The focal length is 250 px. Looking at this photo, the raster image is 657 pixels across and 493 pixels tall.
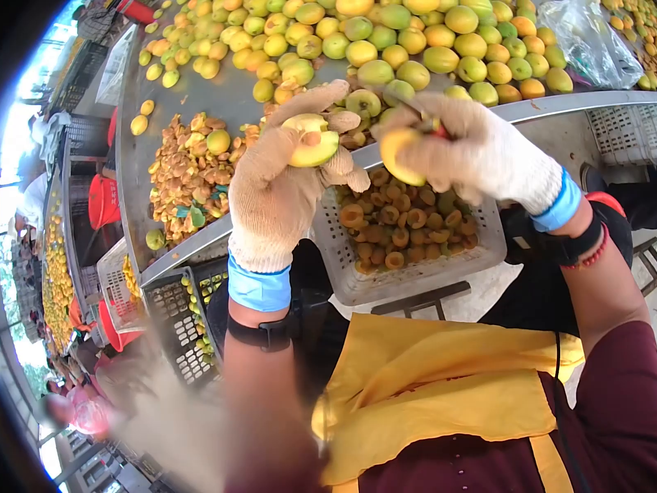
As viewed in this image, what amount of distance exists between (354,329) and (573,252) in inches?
11.93

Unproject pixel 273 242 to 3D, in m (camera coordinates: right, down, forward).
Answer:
(-0.047, -0.003, 0.211)

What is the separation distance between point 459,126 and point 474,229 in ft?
1.422

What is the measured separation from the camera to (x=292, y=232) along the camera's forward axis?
0.223 meters

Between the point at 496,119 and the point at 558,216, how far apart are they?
95 mm

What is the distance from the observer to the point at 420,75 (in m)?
0.268

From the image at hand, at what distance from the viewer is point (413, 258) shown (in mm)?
586

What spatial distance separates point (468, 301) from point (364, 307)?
0.336 meters

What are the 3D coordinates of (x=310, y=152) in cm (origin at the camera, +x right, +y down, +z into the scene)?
(-1.6, -7.3, 18.9)

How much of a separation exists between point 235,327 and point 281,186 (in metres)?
0.148

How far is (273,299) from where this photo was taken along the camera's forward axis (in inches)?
9.22

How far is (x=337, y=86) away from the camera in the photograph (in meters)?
0.185

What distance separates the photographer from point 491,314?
1.253ft

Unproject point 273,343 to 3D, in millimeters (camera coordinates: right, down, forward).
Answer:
(-58, 97, 242)

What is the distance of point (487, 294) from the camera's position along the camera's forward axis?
69.0 cm

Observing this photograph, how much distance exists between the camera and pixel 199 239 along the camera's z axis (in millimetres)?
379

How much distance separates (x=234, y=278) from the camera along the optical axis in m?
0.222

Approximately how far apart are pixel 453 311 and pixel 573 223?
64.1 cm
